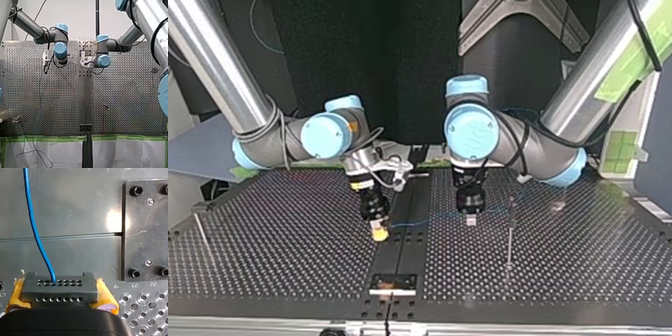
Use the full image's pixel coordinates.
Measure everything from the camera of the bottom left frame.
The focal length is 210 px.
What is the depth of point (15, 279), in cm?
21.7
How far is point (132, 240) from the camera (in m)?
0.211
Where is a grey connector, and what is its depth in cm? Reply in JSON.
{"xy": [59, 289], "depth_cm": 11.2}
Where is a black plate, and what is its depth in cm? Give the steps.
Position in the image: (149, 231)
Edge pixels: (147, 279), (149, 179)
Span in pixels = √((149 - 147)² + (279 - 179)²) = 100 px
Real span ≈ 9.9 cm
Distance from the camera = focal length × real span / span in pixels = 210 × 9.9 / 100 = 20.8 cm
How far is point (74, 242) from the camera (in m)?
0.212
